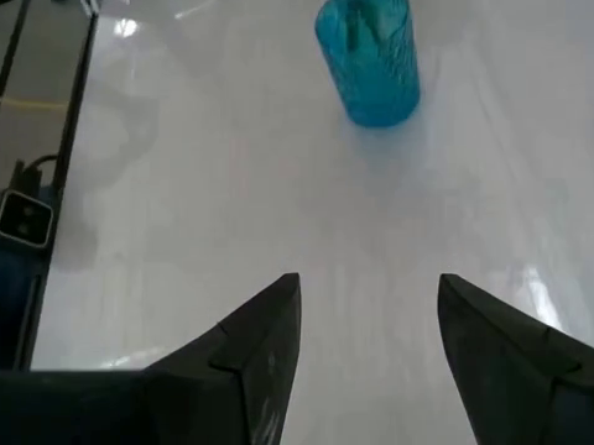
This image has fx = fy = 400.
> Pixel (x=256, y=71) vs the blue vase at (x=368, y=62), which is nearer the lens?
the blue vase at (x=368, y=62)
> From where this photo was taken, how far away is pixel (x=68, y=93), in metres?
0.501 metres
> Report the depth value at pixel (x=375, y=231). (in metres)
0.290 metres
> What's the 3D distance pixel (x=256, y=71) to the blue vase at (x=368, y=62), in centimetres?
16.3 centimetres
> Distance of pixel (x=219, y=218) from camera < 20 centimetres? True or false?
false
